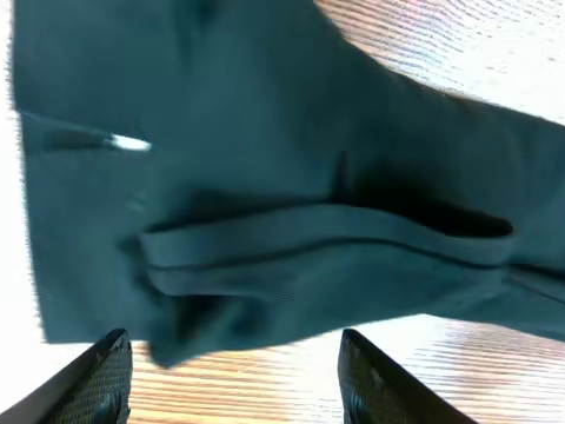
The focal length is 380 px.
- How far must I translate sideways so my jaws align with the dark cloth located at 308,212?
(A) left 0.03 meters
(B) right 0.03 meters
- B
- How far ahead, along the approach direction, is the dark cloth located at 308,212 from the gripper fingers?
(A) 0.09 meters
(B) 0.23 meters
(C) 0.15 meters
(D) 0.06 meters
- A
